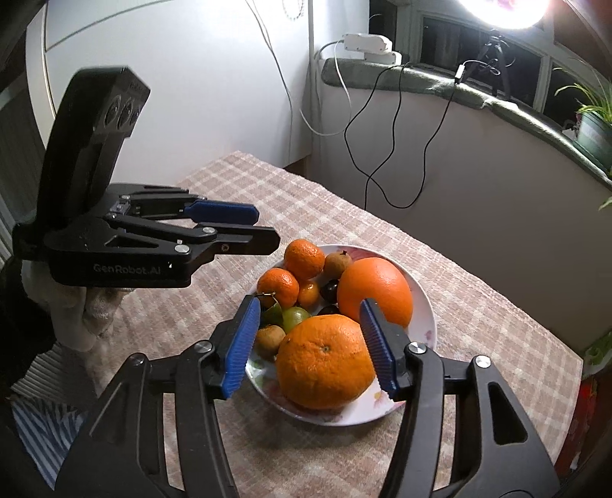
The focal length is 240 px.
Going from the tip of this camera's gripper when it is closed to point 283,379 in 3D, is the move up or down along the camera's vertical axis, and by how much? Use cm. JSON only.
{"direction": "down", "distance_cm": 5.8}

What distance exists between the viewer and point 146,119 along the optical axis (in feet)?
1.07

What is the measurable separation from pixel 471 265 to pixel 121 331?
752mm

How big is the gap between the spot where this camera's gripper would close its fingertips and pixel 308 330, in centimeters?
3.8

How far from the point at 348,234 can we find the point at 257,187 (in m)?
0.18

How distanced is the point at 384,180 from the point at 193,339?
1.880 ft

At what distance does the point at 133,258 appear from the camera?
0.261 feet

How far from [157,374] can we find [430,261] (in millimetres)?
303

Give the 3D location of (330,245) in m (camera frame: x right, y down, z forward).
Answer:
(0.025, 0.004, 0.253)

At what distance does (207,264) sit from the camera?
282 millimetres

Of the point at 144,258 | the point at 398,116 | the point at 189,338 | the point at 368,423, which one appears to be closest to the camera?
the point at 144,258

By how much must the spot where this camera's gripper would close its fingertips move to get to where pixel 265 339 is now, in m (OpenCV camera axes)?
(-0.035, 0.041, 0.046)

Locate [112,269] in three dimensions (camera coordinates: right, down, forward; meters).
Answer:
(-0.084, 0.012, 0.075)

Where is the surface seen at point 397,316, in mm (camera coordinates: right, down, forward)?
(70, 58, 169)

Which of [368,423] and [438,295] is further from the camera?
[438,295]

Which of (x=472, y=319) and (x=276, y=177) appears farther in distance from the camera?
(x=276, y=177)

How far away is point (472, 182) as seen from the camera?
422mm

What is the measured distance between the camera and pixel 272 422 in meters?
0.16

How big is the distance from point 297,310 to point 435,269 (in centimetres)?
18.4

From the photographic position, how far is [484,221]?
1.465 feet

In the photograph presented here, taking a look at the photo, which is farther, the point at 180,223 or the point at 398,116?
the point at 398,116

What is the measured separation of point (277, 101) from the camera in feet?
1.76

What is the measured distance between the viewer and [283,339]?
17.6 cm

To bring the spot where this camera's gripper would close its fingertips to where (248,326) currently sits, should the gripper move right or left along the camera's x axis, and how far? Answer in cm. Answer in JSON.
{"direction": "left", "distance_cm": 2.8}

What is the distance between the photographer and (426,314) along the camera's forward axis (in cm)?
19.3

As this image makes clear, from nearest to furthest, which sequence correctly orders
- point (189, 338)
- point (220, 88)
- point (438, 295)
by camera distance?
point (189, 338), point (438, 295), point (220, 88)

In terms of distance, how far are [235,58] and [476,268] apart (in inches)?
31.14
